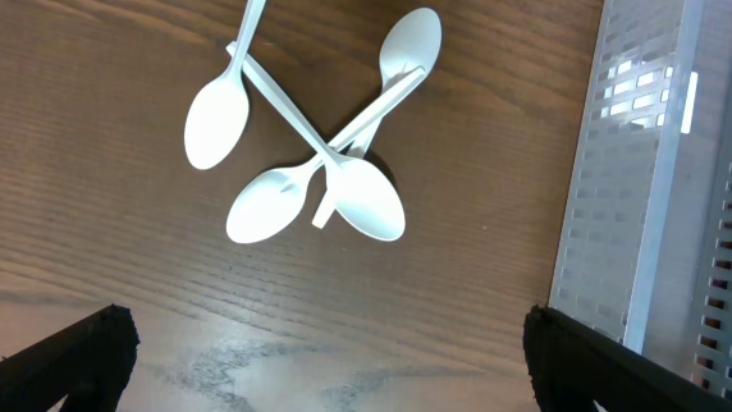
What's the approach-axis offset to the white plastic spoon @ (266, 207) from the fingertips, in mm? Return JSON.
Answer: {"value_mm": 166}
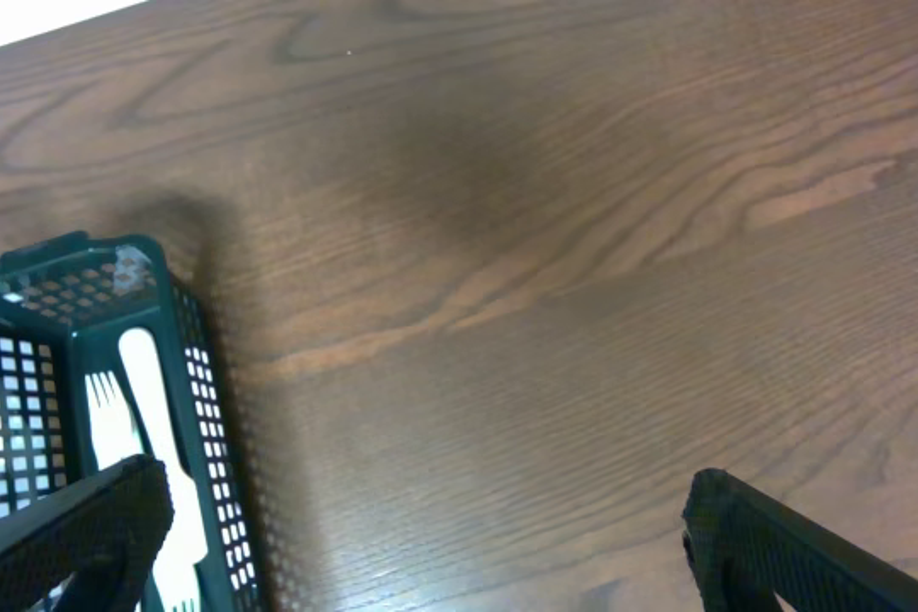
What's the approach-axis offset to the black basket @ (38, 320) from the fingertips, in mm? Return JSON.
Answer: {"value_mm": 244}
